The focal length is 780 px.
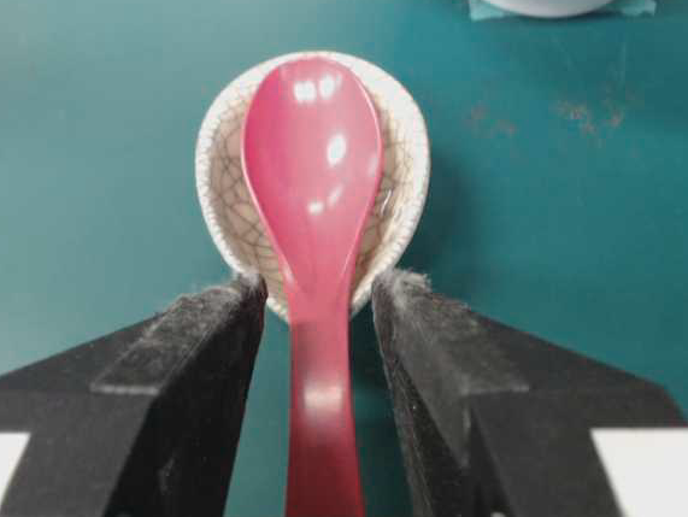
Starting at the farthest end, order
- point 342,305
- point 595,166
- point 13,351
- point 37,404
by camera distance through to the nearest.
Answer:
point 595,166 > point 13,351 > point 342,305 > point 37,404

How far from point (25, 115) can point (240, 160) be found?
0.291 ft

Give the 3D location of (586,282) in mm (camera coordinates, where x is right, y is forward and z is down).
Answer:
(70, 227, 7)

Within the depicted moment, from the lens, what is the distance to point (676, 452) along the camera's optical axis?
0.079m

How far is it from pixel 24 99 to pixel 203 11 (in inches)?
2.88

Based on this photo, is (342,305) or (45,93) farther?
(45,93)

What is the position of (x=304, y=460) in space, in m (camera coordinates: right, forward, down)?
(-0.008, 0.156, 0.041)

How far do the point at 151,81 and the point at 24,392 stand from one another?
0.670 ft

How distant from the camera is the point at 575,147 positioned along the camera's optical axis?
0.256 m

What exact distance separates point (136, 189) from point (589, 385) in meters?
0.186

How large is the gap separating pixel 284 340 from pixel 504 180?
0.088 meters

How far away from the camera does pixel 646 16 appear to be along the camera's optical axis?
0.959ft

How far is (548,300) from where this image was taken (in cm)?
22.3

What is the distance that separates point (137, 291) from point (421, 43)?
0.448ft

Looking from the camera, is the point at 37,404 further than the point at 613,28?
No

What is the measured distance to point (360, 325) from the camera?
0.718 ft

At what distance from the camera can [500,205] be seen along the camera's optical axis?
0.243 m

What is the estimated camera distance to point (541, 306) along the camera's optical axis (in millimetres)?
222

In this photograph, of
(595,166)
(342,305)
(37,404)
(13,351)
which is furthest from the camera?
(595,166)

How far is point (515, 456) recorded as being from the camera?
0.079 meters

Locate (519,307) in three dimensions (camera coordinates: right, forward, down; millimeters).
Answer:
(50, 222, 14)

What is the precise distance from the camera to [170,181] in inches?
9.81

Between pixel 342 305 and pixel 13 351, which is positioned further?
pixel 13 351
